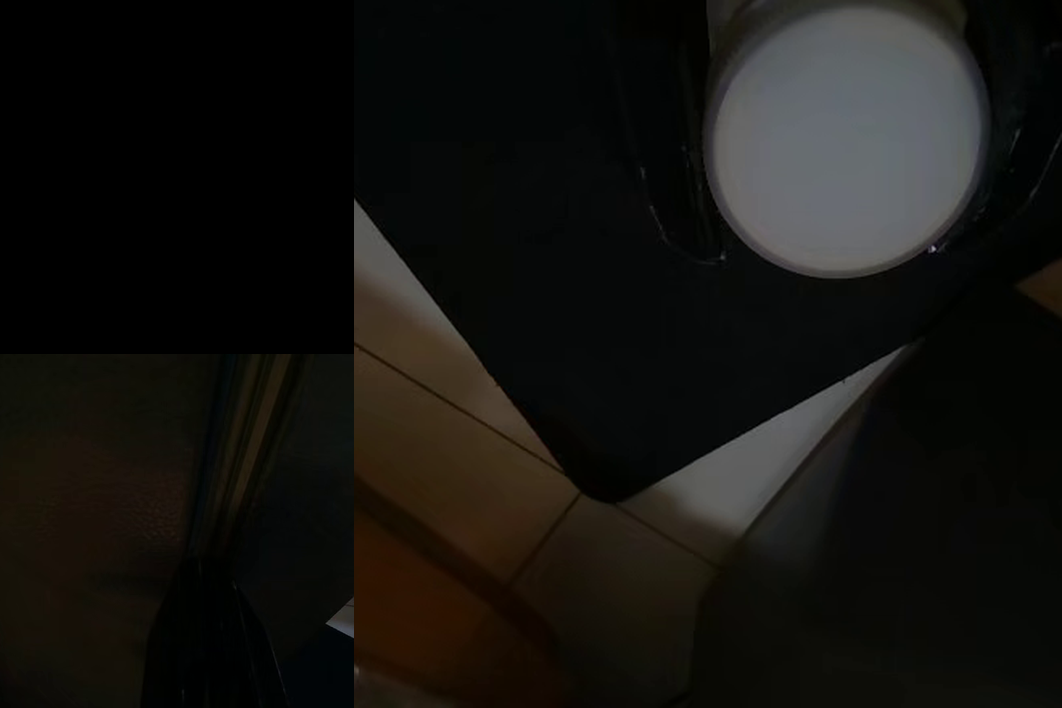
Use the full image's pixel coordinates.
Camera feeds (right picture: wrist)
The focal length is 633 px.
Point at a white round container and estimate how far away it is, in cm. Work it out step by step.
Position in the image: (846, 136)
Endpoints: (705, 106), (988, 106)
Span in the image = 988 - 705 = 283 px
Physical span ~ 3.6 cm
Depth = focal length * physical span / span in the image = 633 * 3.6 / 283 = 8.1 cm
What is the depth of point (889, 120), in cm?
7.4
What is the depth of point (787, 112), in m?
0.075
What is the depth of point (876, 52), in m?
0.070
